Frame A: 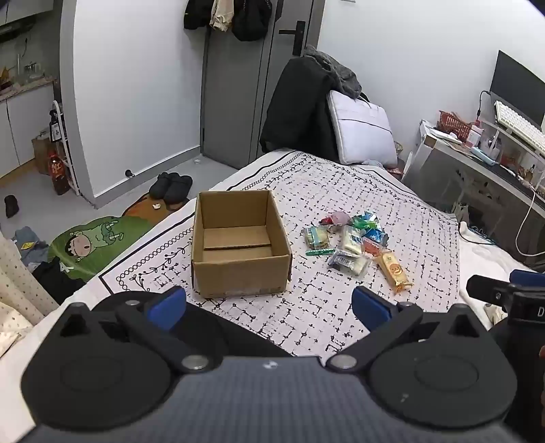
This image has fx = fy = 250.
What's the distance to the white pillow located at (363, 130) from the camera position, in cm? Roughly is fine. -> 84
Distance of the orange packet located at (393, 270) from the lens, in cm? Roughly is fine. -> 45
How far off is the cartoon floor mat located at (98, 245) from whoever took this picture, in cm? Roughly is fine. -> 99
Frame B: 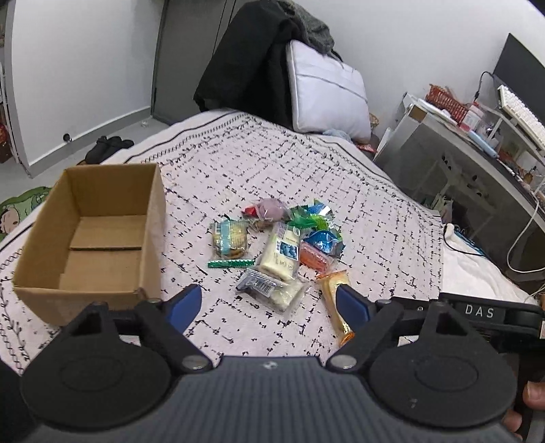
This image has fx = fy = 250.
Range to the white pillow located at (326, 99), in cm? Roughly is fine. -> 63
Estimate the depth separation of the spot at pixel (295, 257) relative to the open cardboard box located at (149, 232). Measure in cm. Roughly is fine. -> 8
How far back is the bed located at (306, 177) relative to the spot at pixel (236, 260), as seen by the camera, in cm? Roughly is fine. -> 18
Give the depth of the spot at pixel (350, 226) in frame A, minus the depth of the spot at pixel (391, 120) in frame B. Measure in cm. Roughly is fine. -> -30
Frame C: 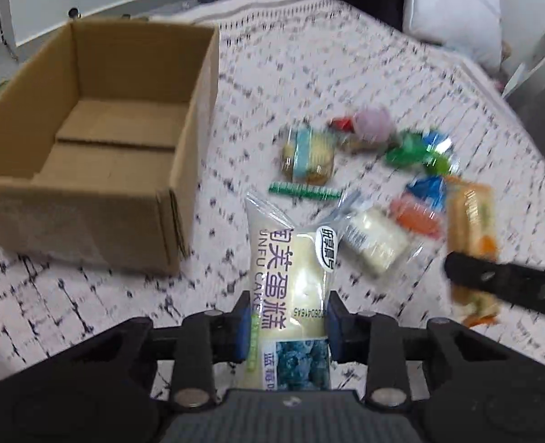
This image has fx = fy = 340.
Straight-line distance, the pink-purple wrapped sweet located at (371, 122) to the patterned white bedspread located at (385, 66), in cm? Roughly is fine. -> 21
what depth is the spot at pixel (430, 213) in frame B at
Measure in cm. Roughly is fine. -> 56
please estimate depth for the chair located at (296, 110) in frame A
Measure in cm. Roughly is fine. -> 78
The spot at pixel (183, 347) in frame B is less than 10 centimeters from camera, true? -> Yes
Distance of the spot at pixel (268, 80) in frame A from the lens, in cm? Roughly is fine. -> 126
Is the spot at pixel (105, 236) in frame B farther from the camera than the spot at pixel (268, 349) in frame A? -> Yes
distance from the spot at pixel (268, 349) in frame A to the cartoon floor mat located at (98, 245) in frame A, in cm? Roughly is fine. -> 109
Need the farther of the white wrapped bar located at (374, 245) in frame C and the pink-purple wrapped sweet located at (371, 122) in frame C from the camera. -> pink-purple wrapped sweet
